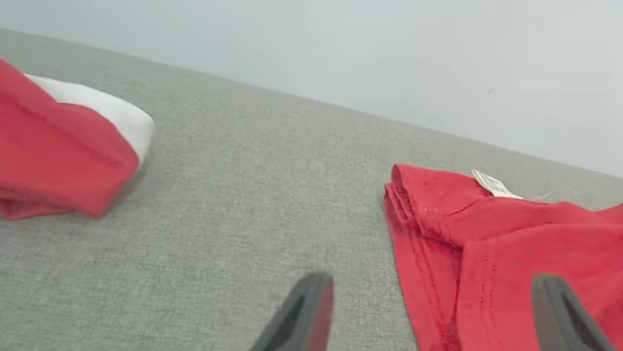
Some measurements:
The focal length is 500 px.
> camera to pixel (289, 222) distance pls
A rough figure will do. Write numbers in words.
Two hundred seventy-three millimetres
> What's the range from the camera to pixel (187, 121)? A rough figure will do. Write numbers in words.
Three hundred fifty-four millimetres
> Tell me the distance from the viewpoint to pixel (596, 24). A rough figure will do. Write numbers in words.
Five hundred eighty-seven millimetres
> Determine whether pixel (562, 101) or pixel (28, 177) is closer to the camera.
Pixel (28, 177)
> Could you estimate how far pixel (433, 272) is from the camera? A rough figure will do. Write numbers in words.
Two hundred forty-seven millimetres
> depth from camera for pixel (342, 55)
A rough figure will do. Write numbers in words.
Six hundred twenty-one millimetres
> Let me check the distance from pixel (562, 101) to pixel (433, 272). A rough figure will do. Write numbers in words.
Four hundred eighty-nine millimetres
